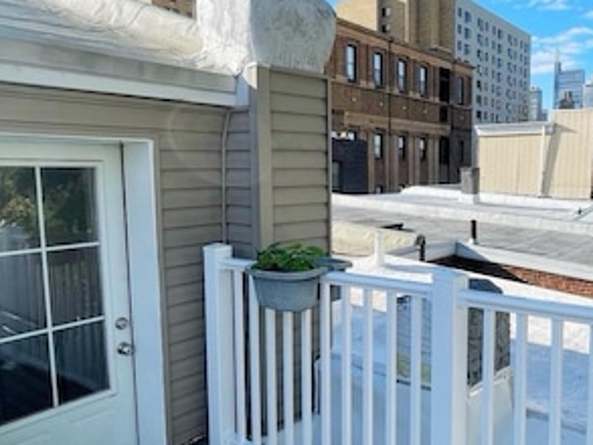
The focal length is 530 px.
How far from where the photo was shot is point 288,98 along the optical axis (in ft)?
10.6

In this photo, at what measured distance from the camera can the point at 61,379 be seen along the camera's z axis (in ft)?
9.86

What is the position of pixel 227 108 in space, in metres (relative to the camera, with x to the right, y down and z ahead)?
(-0.36, -0.66, 3.20)

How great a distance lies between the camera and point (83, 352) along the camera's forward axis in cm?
308

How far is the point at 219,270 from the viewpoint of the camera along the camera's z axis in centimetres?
307

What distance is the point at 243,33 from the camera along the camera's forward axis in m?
3.10

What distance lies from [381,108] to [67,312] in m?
23.2

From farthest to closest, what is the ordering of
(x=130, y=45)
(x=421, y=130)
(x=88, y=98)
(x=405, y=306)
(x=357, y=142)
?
(x=421, y=130), (x=357, y=142), (x=405, y=306), (x=130, y=45), (x=88, y=98)

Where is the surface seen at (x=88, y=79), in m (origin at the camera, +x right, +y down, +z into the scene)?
(-0.93, -0.67, 2.72)

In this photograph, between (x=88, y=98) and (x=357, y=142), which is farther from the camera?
(x=357, y=142)

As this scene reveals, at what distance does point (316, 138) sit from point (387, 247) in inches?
147

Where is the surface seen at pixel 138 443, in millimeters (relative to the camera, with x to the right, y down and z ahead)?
(-859, 1275, 3238)

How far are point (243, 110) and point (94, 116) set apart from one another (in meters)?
0.77

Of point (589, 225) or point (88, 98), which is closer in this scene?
point (88, 98)

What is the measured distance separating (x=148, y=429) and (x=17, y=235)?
1273 millimetres

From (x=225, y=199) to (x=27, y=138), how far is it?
3.36 ft

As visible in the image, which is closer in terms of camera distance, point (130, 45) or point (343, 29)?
point (130, 45)

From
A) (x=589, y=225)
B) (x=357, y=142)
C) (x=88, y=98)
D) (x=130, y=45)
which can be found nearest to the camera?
(x=88, y=98)

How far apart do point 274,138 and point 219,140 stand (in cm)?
32

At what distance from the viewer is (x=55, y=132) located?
273 cm

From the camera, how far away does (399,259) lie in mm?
6110

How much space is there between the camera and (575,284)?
5692 mm

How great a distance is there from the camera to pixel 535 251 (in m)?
6.41
